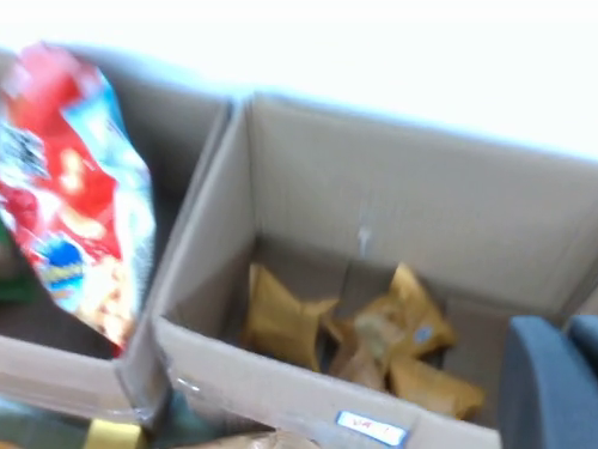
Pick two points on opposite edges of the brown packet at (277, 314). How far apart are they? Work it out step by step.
Physical span ≈ 5.9 cm
Edges: (249, 306), (322, 329)
Apparent span = √((322 - 249)² + (329 - 306)²) = 77 px
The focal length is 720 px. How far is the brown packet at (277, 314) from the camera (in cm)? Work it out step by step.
Depth = focal length · physical span / apparent span = 720 · 5.9 / 77 = 55.2 cm
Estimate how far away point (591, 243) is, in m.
0.51
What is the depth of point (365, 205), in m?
0.56
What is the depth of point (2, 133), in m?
0.48
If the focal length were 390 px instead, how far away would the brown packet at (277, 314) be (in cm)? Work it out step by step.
Depth = focal length · physical span / apparent span = 390 · 5.9 / 77 = 29.9 cm
